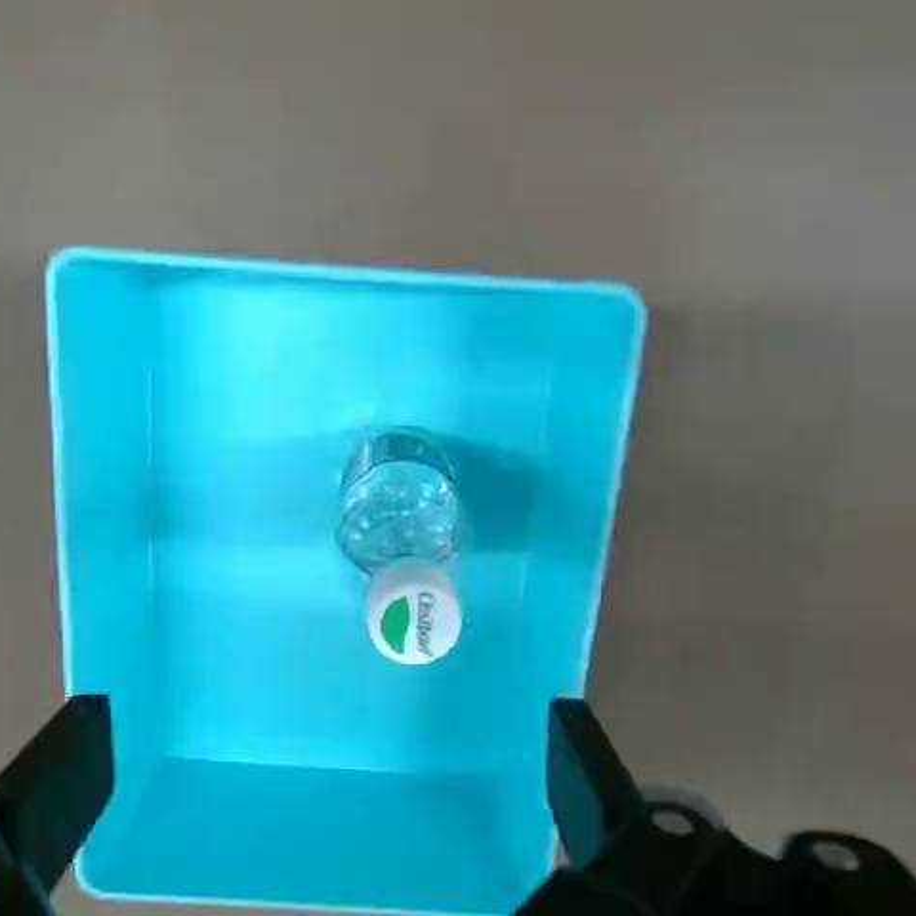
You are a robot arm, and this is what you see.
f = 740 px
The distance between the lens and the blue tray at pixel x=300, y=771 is 46.6 cm.
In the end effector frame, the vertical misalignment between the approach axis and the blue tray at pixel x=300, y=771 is 17.9 cm down.
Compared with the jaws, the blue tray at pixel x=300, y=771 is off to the left.
